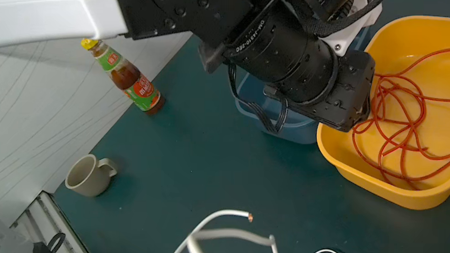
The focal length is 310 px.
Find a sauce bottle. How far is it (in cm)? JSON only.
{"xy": [125, 74], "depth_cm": 59.7}
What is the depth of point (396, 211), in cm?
36.4
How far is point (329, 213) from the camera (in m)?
0.394
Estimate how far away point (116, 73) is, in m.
0.588
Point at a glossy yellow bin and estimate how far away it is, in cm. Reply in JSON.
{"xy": [447, 76], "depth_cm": 44.0}
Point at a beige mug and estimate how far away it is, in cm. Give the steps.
Pixel: (89, 177)
Edge pixels: (72, 166), (109, 183)
Size in pixels = √((109 - 72)² + (183 - 166)²) = 41 px
Actual size ≈ 7.8 cm
Depth = focal length · actual size / size in pixels = 310 · 7.8 / 41 = 59.0 cm
